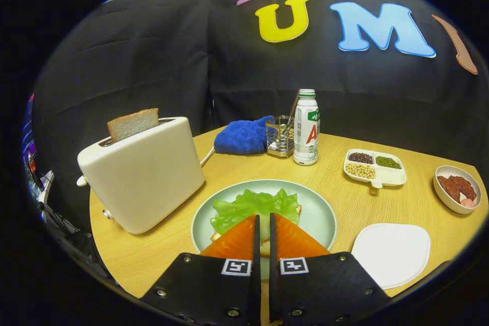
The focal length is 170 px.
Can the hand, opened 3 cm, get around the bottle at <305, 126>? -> No
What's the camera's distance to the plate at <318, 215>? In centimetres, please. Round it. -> Approximately 24 cm
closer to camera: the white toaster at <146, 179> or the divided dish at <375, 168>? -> The white toaster
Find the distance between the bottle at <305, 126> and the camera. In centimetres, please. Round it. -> Approximately 38 cm
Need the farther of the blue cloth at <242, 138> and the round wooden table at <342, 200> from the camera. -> The blue cloth
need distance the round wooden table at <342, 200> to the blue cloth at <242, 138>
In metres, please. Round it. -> Approximately 0.35 m
